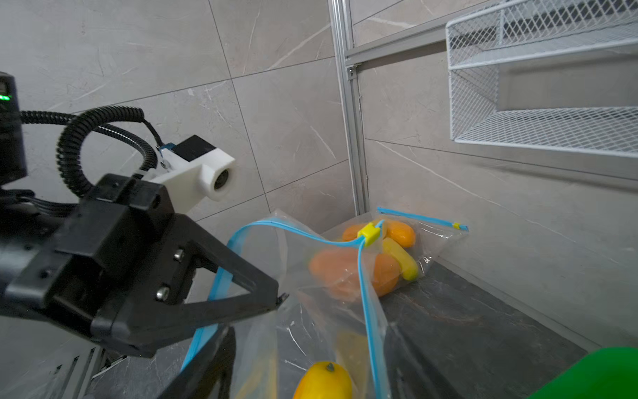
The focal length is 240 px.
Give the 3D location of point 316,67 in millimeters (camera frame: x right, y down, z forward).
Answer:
(-8, -301, 579)

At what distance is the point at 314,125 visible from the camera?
61.4 cm

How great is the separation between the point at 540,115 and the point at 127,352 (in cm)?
45.1

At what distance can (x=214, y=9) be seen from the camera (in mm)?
452

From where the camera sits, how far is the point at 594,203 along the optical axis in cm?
30.3

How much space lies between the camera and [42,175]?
39.4 cm

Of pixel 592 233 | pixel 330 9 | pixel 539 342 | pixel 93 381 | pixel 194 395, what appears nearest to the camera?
pixel 194 395

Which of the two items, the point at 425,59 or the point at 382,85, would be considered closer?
the point at 425,59

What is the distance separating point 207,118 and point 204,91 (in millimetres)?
48

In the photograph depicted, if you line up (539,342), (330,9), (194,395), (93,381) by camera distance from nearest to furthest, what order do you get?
(194,395) → (539,342) → (93,381) → (330,9)

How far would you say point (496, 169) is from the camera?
396 mm

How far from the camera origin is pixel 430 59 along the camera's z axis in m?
0.434

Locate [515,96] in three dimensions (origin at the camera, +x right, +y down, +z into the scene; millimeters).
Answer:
(273, -134, 335)

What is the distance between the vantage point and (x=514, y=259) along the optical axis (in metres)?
0.410

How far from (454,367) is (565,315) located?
18.8 cm

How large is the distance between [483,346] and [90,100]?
74.8cm

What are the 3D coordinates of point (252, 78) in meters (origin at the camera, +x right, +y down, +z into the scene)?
(-0.146, -0.248, 0.516)

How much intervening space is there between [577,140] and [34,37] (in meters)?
0.722

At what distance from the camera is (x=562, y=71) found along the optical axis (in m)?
0.293

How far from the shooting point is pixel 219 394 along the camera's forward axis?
79mm

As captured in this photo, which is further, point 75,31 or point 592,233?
point 75,31

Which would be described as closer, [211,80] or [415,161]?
[211,80]

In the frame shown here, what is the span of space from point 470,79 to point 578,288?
0.315 m
